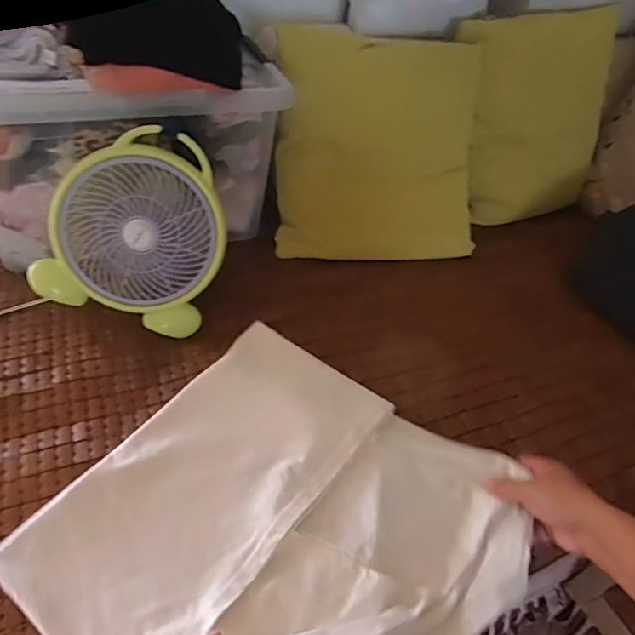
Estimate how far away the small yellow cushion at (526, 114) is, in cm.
101.9
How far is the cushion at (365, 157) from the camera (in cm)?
89.8
